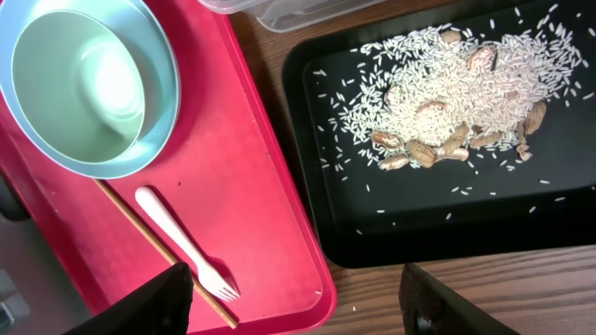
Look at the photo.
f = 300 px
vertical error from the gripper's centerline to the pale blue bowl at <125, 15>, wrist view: 0.083 m up.
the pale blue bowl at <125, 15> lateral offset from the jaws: 0.144 m left.
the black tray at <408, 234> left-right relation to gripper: Right.
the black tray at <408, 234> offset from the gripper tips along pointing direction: 0.155 m.
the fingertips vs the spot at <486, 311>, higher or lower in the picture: Higher.
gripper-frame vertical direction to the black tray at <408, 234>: Down.
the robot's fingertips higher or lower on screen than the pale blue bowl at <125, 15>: Lower.
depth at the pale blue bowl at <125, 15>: 0.250 m.
